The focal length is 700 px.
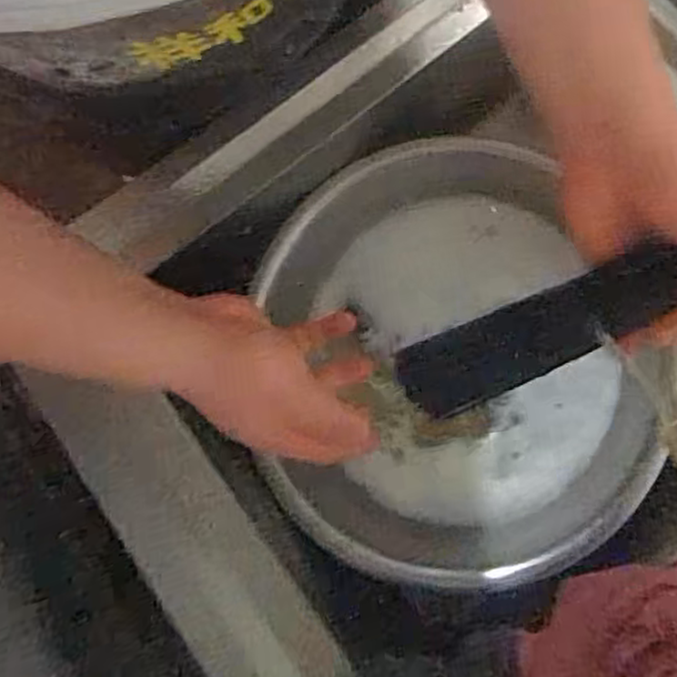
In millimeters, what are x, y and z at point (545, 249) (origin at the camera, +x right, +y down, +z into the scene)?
(212, -90, 693)

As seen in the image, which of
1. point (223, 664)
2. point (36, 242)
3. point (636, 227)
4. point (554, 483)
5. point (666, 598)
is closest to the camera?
point (636, 227)

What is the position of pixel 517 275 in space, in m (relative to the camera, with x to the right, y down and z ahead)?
(0.185, -0.065, 0.707)

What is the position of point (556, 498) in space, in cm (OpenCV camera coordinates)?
(21.0, 14.9, 68.2)

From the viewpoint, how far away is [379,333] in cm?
73.9

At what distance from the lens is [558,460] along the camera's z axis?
0.692 m

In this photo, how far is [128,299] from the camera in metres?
0.431

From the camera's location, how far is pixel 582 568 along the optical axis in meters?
0.559

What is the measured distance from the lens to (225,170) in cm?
58.2

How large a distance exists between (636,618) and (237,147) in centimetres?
46.2

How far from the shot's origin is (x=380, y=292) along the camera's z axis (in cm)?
74.2

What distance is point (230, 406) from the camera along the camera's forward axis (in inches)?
17.20

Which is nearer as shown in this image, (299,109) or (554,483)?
(299,109)

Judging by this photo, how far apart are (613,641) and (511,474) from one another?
0.204 meters

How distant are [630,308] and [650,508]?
0.903 feet

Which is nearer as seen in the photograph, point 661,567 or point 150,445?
point 661,567

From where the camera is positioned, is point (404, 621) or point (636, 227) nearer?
point (636, 227)

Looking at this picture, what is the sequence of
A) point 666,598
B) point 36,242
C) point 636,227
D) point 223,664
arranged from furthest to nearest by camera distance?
point 223,664 → point 666,598 → point 36,242 → point 636,227

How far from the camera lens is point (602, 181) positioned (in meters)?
0.322

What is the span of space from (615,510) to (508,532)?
0.384 feet

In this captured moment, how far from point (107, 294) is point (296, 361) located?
0.112 m

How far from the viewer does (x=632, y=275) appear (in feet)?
1.090

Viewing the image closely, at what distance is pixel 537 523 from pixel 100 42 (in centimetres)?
54.4
